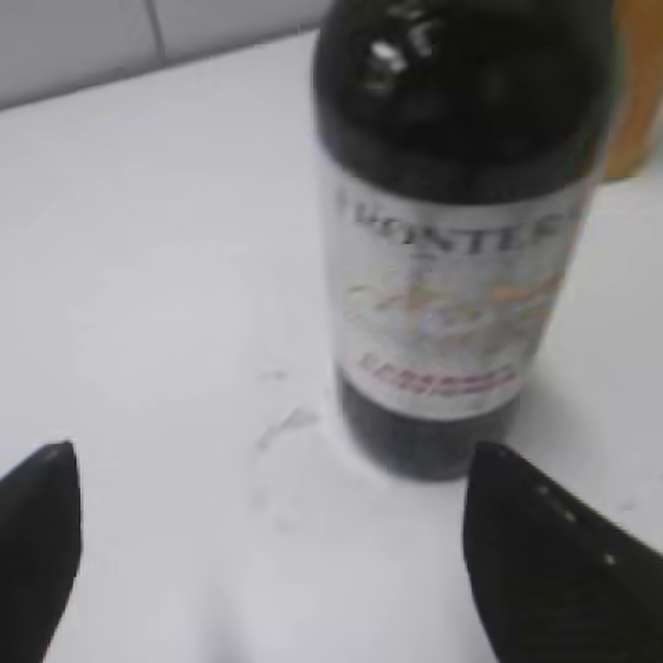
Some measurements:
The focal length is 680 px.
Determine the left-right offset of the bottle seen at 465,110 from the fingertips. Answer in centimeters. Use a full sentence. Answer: To be in line with the bottle seen at 465,110, the fingertips should slide 3.4cm right.
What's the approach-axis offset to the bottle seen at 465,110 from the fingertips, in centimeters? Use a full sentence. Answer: For the fingertips to be even with the bottle seen at 465,110, the arm must advance 2.5cm.
